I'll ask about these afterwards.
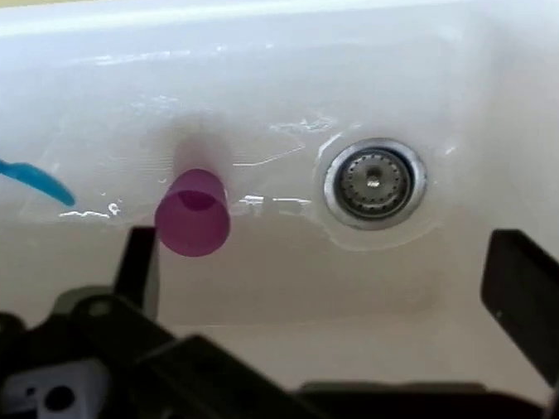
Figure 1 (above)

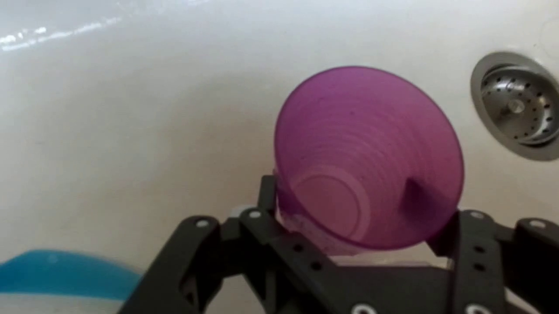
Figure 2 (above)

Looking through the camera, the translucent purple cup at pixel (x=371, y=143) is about 17cm away.
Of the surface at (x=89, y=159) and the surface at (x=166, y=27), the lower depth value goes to the surface at (x=89, y=159).
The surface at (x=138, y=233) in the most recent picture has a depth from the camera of 19cm.
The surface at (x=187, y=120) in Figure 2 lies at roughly 22cm from the camera.
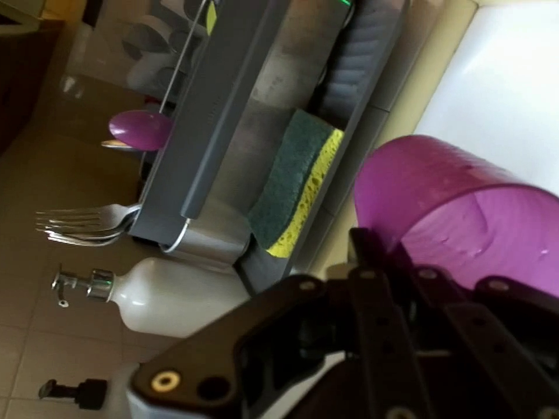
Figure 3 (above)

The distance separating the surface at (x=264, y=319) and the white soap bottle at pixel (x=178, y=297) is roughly 36cm.
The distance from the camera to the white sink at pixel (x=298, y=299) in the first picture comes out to 76cm.
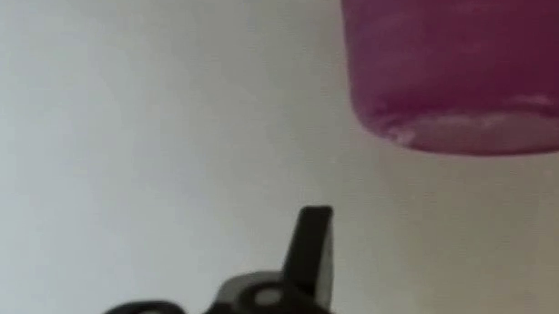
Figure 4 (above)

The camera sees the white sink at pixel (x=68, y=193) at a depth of 22cm.
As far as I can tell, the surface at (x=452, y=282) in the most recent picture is 21cm from the camera.
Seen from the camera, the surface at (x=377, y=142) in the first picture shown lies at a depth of 67cm.
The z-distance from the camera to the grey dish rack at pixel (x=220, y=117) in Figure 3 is 37cm.
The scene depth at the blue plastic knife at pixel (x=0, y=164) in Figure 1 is 65cm.
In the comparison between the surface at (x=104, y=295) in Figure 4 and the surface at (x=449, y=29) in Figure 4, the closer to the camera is the surface at (x=449, y=29) in Figure 4.
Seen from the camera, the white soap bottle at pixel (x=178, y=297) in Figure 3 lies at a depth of 45cm.
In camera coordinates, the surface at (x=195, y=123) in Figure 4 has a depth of 21cm.
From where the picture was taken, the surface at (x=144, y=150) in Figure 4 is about 21cm away.
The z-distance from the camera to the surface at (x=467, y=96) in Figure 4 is 11cm.
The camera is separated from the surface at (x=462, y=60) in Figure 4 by 11cm.
